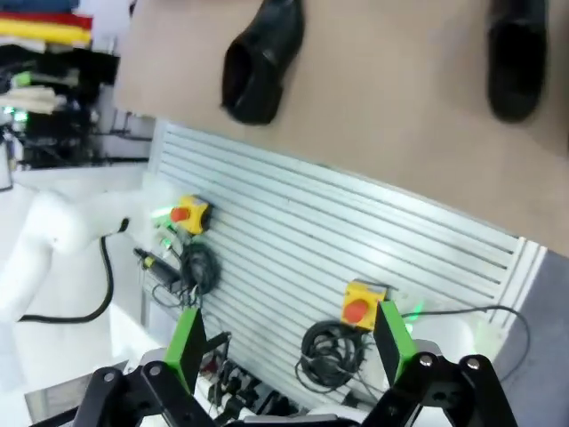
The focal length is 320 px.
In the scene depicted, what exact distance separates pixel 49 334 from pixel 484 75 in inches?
95.18

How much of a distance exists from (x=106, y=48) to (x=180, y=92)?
252.2 centimetres

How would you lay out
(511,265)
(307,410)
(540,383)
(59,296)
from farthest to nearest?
(59,296)
(540,383)
(307,410)
(511,265)

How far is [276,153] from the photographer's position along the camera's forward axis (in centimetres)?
71.6

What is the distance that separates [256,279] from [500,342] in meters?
0.57

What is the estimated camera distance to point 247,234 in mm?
787

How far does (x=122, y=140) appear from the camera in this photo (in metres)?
2.38

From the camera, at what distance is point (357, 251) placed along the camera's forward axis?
642 millimetres

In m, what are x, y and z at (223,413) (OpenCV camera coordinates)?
(-0.161, 0.501, 0.725)

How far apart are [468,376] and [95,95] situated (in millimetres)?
3421

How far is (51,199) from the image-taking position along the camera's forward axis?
1.949ft

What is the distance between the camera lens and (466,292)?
20.95 inches

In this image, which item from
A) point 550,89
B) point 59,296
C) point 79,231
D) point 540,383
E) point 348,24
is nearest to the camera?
point 550,89

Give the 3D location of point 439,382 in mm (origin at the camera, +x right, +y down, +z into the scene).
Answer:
(48, 51, 85)

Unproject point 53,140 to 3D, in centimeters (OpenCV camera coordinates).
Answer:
(-221.8, -75.2, 246.9)

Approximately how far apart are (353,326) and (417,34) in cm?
56.6

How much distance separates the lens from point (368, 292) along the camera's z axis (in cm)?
58.4

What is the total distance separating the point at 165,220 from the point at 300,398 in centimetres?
60.5

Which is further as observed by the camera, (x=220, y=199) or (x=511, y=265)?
(x=220, y=199)

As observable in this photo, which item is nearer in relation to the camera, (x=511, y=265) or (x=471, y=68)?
(x=471, y=68)

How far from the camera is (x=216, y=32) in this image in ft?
1.94

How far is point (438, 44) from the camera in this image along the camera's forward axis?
0.39 m

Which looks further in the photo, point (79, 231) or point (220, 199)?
point (220, 199)
